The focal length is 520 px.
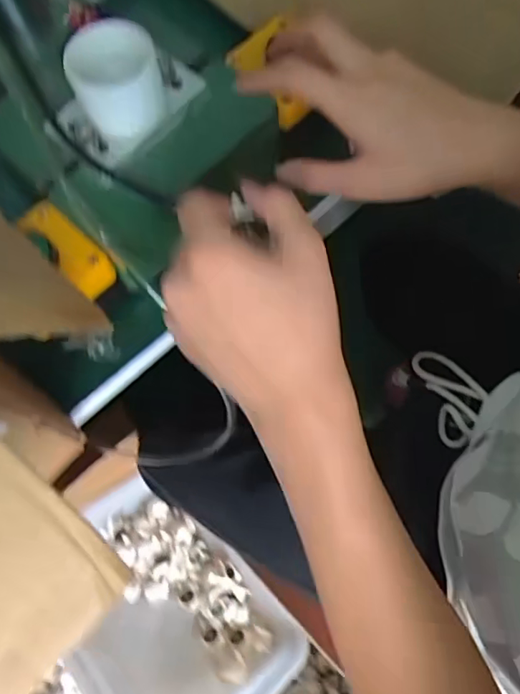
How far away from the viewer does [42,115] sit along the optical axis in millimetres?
347

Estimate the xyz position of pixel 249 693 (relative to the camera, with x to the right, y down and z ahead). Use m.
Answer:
(-0.014, 0.452, 0.678)

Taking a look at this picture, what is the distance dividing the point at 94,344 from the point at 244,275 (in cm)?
9.7

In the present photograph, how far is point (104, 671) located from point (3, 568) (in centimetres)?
66.2

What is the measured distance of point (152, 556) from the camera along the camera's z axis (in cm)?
77.6

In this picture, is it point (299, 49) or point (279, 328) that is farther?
point (299, 49)

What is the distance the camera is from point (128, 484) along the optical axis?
790 mm

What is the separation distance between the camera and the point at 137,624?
740 mm

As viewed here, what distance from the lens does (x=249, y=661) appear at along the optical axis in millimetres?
739

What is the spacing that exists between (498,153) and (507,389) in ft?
0.732

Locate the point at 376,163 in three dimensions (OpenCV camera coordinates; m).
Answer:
(0.068, -0.107, 0.305)

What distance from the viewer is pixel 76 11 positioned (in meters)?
0.379

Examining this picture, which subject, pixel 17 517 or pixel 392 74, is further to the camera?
pixel 392 74

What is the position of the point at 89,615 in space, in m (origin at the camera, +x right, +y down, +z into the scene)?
(-0.059, 0.092, 0.179)

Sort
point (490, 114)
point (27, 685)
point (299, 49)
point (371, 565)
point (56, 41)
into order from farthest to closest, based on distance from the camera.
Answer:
point (56, 41)
point (299, 49)
point (490, 114)
point (371, 565)
point (27, 685)

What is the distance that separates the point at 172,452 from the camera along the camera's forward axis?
60.5 cm

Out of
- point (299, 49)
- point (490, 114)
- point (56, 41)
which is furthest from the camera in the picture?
point (56, 41)

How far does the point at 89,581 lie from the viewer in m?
0.180

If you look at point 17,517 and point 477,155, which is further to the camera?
point 477,155

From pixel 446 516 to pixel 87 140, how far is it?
0.393 meters

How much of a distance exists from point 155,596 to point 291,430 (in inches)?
24.46

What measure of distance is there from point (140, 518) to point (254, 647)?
0.251 m

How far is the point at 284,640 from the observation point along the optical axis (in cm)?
71.4
